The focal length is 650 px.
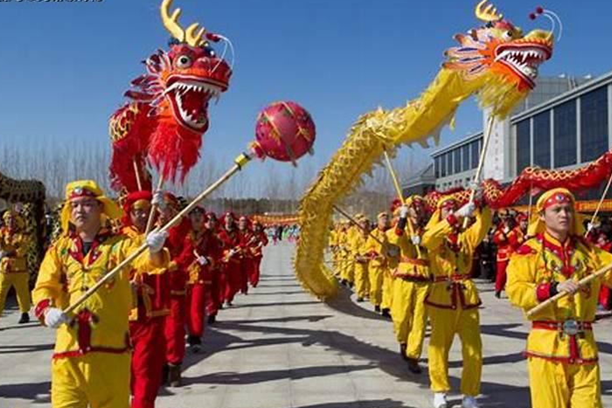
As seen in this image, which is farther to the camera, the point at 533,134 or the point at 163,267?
the point at 533,134

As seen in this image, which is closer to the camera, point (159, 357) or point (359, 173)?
point (159, 357)

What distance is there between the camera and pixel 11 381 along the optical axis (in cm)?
626

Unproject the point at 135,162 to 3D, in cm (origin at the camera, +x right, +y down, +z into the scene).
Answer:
(-184, -44, 700)

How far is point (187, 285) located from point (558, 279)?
4.65 meters

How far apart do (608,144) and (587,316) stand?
91.0 feet

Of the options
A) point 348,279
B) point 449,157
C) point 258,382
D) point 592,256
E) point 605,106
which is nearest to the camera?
point 592,256

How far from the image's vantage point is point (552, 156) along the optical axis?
3542 cm

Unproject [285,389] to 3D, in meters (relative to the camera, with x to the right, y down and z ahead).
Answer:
(-0.19, 1.72, 6.03)

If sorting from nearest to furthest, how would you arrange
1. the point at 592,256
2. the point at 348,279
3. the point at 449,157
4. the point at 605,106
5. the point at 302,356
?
the point at 592,256 < the point at 302,356 < the point at 348,279 < the point at 605,106 < the point at 449,157

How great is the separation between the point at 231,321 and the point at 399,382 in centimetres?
457

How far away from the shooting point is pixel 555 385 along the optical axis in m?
3.65

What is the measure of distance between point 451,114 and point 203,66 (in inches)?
103

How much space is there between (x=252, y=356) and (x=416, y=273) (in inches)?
88.8

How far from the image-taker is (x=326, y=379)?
6.39 m

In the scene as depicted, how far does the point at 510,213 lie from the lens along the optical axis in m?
16.2

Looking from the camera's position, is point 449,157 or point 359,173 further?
point 449,157

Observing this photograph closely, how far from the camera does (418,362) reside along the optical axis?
6.78m

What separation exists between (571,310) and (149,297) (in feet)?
9.61

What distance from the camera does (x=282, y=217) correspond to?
51030 millimetres

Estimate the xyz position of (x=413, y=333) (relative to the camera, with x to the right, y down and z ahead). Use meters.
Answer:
(1.03, 1.25, 6.26)

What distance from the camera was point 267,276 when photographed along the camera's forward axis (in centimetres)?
1946

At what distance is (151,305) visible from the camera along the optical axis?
4889mm
